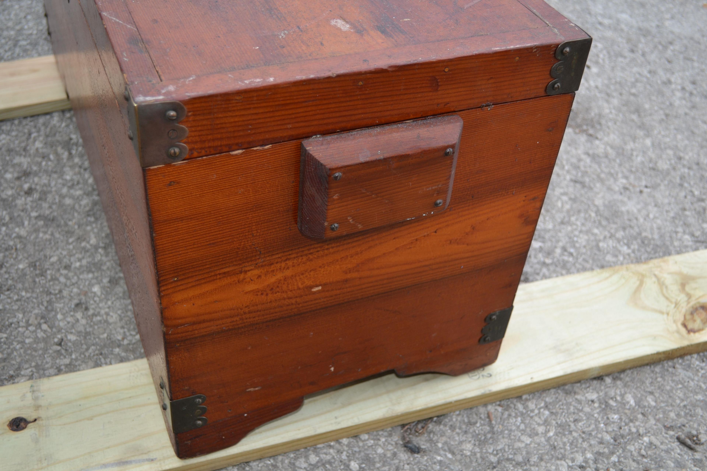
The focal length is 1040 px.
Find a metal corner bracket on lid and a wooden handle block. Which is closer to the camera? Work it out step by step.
Metal corner bracket on lid: at (157, 130), depth ≈ 79.1 cm
Wooden handle block: at (377, 176), depth ≈ 87.6 cm
Compare the depths: 79.1 < 87.6
Closer: metal corner bracket on lid
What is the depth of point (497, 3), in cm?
94.6
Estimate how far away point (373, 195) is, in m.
0.889
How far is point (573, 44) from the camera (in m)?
0.898
